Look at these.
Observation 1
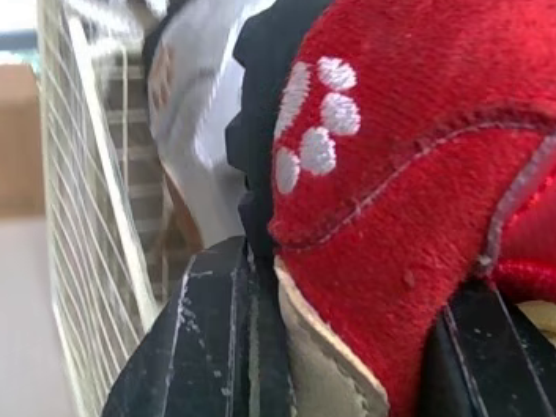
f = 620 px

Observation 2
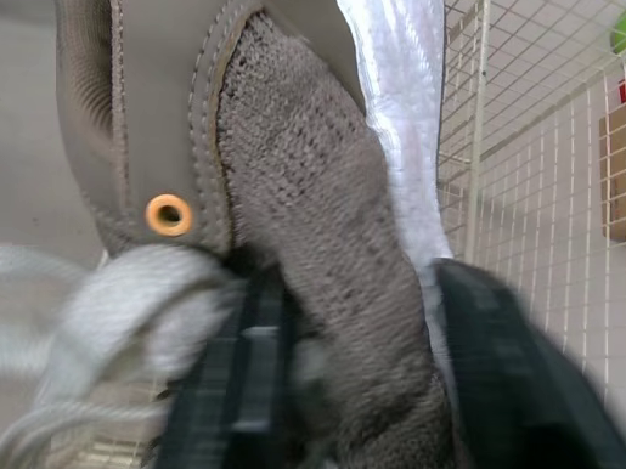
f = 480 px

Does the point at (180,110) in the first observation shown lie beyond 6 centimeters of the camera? yes
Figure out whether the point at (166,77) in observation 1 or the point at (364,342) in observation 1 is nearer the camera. point at (364,342) in observation 1
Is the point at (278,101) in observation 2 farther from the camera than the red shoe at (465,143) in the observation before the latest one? yes
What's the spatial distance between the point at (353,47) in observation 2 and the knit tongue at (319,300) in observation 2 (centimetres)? 5.2
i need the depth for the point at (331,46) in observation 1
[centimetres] 7.2
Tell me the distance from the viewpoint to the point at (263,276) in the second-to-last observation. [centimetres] 7.6
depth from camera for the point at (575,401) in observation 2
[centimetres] 6.3
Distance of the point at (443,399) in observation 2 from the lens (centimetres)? 7.9
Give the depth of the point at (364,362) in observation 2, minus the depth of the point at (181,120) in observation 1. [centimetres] -5.4
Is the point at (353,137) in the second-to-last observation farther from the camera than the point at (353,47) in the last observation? no
